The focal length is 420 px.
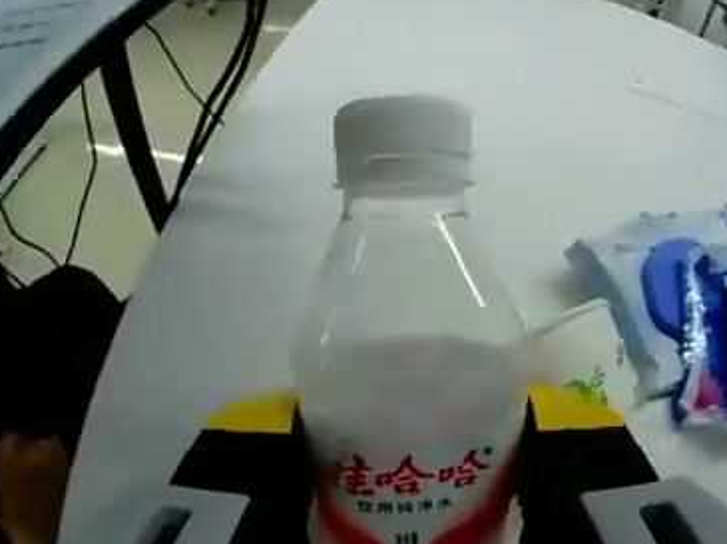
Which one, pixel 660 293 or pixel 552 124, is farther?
pixel 552 124

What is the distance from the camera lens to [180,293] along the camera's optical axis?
227 mm

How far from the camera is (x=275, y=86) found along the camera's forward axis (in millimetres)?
363

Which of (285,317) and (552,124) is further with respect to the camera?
(552,124)

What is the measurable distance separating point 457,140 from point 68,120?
2243 millimetres

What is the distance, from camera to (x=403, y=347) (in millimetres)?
72

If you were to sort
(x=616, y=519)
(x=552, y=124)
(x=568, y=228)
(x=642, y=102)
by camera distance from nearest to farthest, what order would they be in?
(x=616, y=519), (x=568, y=228), (x=552, y=124), (x=642, y=102)

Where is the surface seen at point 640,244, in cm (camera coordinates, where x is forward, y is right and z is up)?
(25.4, 19.6, 1.4)

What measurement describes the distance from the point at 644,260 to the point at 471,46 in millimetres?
352

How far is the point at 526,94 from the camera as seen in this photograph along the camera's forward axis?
15.39 inches

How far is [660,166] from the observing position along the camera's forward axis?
1.100 ft

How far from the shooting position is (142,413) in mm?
184

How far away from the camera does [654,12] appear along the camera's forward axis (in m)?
2.042

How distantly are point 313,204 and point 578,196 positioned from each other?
203mm

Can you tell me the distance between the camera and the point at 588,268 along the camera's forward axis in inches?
8.66

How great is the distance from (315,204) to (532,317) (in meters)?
0.154

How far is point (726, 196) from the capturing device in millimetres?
318

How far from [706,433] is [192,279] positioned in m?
0.320

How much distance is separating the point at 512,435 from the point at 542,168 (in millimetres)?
285

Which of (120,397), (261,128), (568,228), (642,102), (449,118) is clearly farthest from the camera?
(642,102)

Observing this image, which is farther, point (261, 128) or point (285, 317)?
point (261, 128)

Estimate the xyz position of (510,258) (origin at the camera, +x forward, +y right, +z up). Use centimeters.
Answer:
(25.6, 9.3, 0.8)

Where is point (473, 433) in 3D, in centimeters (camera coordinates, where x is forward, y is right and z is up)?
(7.6, 2.0, -3.2)
